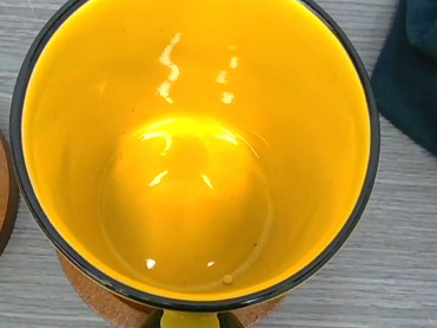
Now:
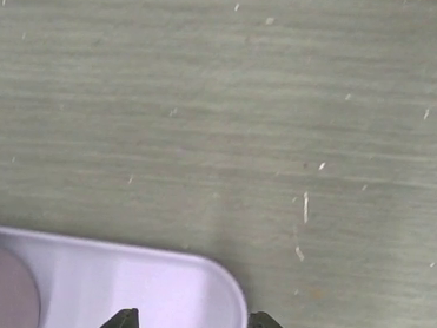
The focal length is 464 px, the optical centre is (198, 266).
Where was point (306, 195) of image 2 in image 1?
out of view
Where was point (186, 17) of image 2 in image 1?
out of view
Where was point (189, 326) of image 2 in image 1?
out of view
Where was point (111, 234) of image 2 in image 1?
out of view
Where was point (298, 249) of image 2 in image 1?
out of view
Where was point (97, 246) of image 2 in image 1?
out of view
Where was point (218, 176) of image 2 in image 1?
out of view
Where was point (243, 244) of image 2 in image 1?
out of view
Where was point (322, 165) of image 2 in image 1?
out of view
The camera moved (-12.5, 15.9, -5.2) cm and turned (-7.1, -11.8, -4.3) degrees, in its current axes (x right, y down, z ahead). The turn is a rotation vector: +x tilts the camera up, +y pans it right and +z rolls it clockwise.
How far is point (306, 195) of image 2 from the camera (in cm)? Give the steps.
Same point in image 1: out of view, so can't triangulate
Estimated depth: about 26.4 cm
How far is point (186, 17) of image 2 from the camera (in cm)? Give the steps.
Same point in image 1: out of view, so can't triangulate
Estimated depth: about 27.7 cm
